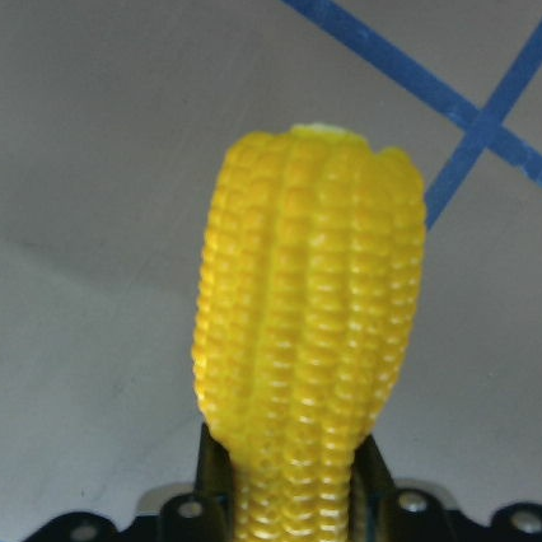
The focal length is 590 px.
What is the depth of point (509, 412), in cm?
25.0
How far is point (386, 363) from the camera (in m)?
0.133
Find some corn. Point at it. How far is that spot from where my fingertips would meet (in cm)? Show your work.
Where the fingertips would meet: pixel (281, 456), depth ≈ 16.0 cm
Corn: pixel (316, 233), depth ≈ 12.4 cm
Forward = object depth - fingertip depth = 12.4 - 16.0 = -3.6 cm
Right of the fingertips ≈ 0.5 cm
Down from the fingertips ≈ -6.0 cm
Total distance = √(forward² + right² + down²) = √((-3.6)² + 0.5² + (-6.0)²) = 7.0 cm
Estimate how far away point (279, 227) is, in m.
0.126
